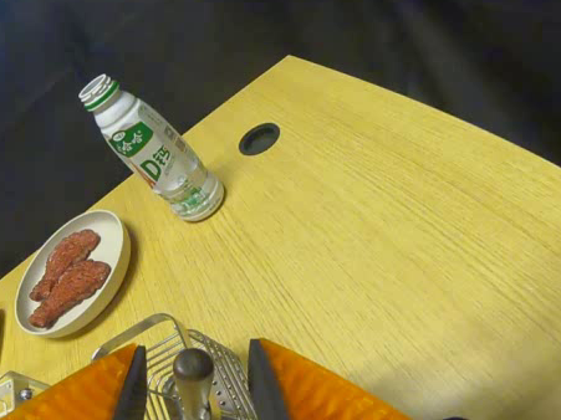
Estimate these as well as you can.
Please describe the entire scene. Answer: A light wooden table stands against a dark background, with a white and green bottle and a pale plate bearing two reddish-brown pieces resembling chicken drumsticks on its left side. At the bottom, a metal wire object with a dark, rounded knob appears between two orange gripper fingers. Much of the right side of the table is empty.
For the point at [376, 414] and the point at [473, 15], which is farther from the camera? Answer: point at [473, 15]
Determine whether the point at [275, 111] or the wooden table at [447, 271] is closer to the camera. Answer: wooden table at [447, 271]
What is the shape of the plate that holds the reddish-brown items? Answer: The plate is round.
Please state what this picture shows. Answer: The picture shows a light wooden table holding a white and green bottle, a plate with two reddish-brown drumstick-shaped items, and a metal wire object near orange gripper fingers.
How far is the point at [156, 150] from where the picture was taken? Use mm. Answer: 343
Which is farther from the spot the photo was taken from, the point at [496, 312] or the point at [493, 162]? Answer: point at [493, 162]
